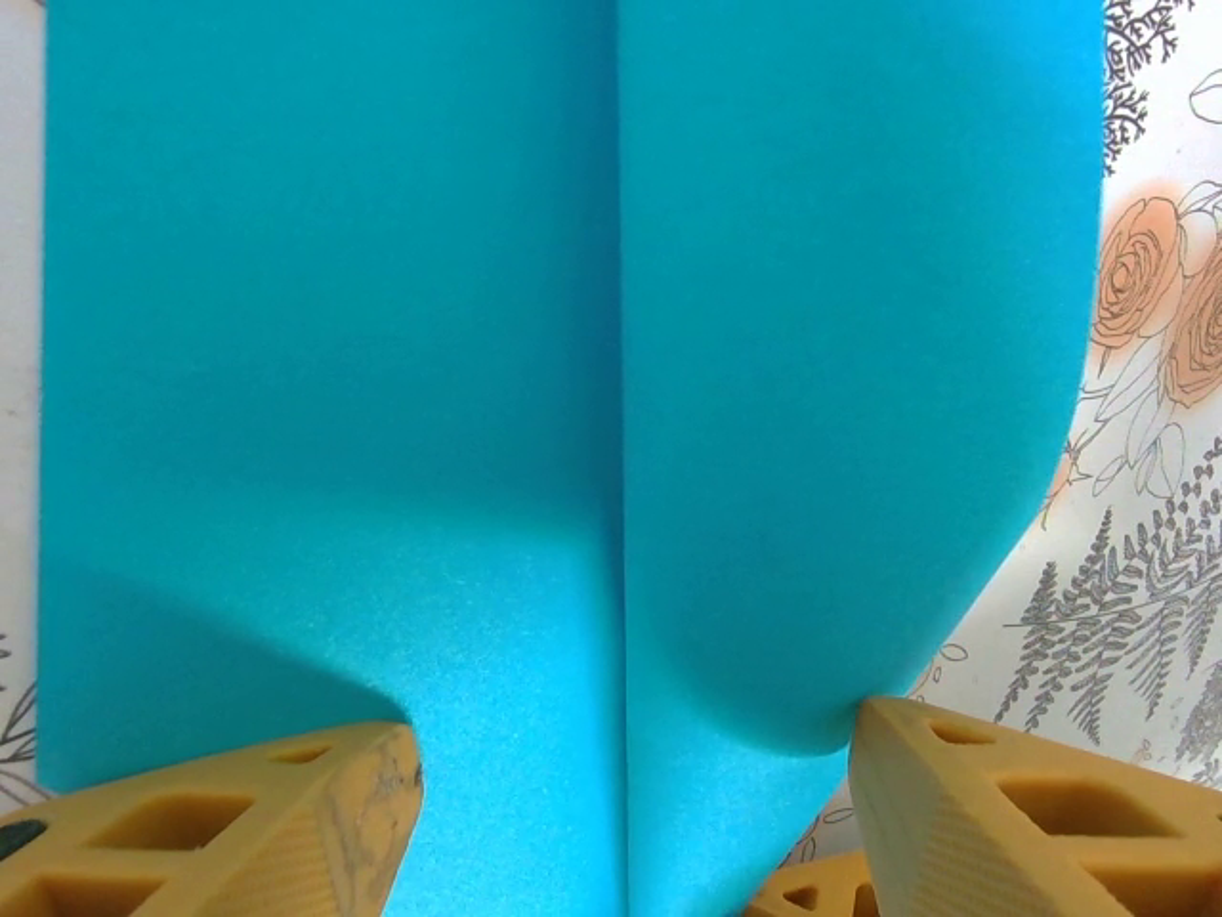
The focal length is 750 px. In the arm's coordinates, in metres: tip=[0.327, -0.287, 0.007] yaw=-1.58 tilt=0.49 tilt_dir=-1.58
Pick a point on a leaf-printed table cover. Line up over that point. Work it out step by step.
Leaf-printed table cover: at (1089, 648)
Spot straight below the gripper: (592, 703)
Error right in the picture ≈ 0.141 m
Error up in the picture ≈ -0.054 m (as if seen from straight overhead; perspective puts the point's pixel above the landing spot)
Picture right, in the arm's axes = (cos(yaw), sin(yaw)) = (cos(-1.58), sin(-1.58)) = (-0.009, -1.000)
Picture up, in the arm's axes = (-sin(yaw), cos(yaw)) = (1.000, -0.009)
Move = error right * picture right + error up * picture up = 0.141 * (-0.009, -1.000) + (-0.054) * (1.000, -0.009) = (-0.055, -0.141) m
Goal = tip + move = (0.327, -0.287) + (-0.055, -0.141) = (0.272, -0.428) m
Length of the move = sqrt((-0.055)^2 + (-0.141)^2) = 0.151 m
Lined up to begin with (within 0.02 m)? 0.151 >= 0.02, so no
